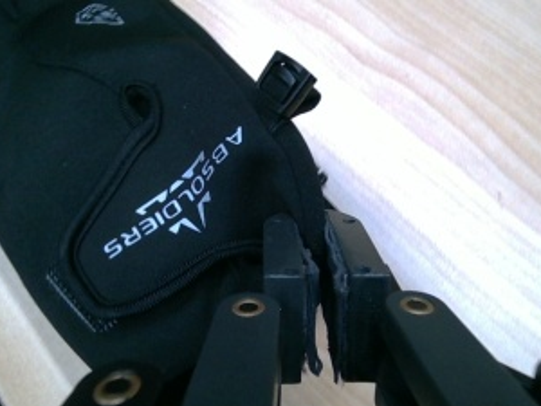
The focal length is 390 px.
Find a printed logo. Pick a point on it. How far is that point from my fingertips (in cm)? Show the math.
Where the fingertips would meet: pixel (308, 239), depth ≈ 11.2 cm
Printed logo: pixel (172, 212), depth ≈ 9.0 cm
Forward = object depth − fingertip depth = 9.0 − 11.2 = -2.2 cm
Right of the fingertips ≈ -3.3 cm
Down from the fingertips ≈ -0.8 cm
Total distance = √(forward² + right² + down²) = √((-2.2)² + (-3.3)² + (-0.8)²) = 4.0 cm
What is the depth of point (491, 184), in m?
0.18
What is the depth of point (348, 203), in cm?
18.2
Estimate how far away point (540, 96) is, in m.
0.20
